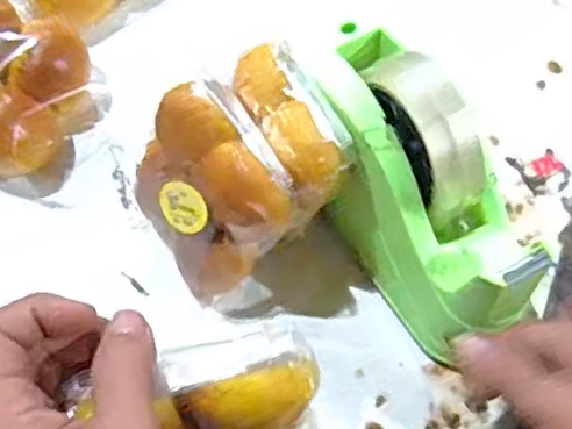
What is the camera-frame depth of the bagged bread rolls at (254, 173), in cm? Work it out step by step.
Opposite edges: (154, 226), (322, 106)
Actual size across the view ≈ 12.2 cm
Size in the image = √((322 - 154)² + (226 - 106)²) = 206 px
Focal length ≈ 730 px
Depth = focal length · actual size / size in the image = 730 · 12.2 / 206 = 43.2 cm
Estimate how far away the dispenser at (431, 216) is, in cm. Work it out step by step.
Opposite edges: (339, 45), (492, 331)
Actual size across the view ≈ 18.2 cm
Size in the image = √((492 - 339)² + (331 - 45)²) = 324 px
Depth = focal length · actual size / size in the image = 730 · 18.2 / 324 = 41.0 cm
